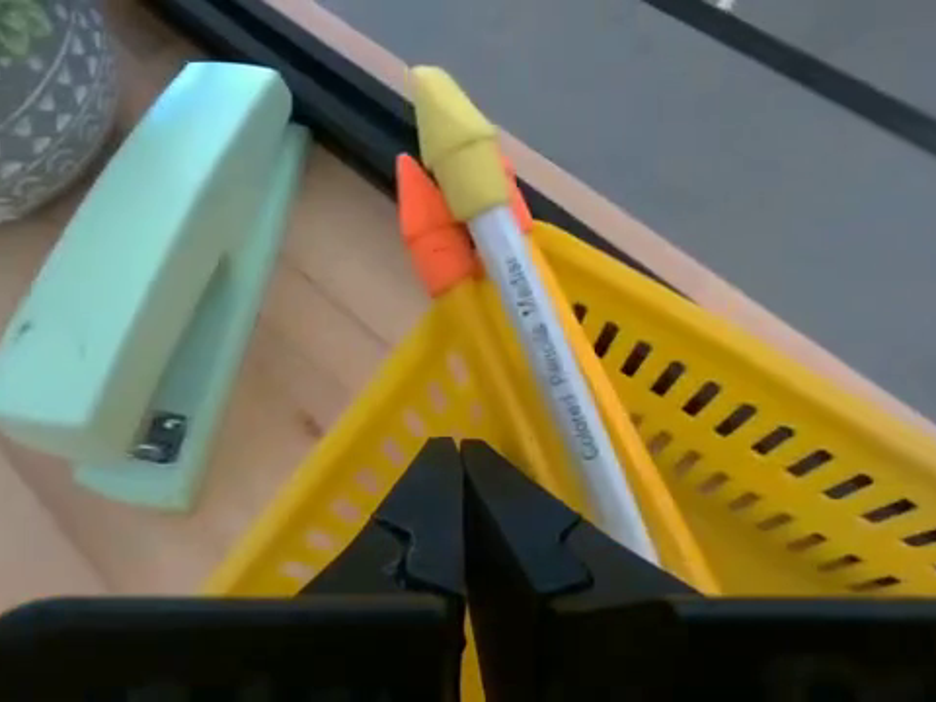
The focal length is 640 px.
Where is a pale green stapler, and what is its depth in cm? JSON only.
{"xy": [145, 293], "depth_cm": 13.3}
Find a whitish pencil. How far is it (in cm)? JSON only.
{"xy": [550, 334], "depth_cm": 10.3}
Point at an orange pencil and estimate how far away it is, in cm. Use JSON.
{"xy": [424, 221], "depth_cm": 10.8}
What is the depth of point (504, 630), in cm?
7.6
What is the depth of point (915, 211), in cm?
104.0
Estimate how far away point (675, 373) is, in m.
0.126
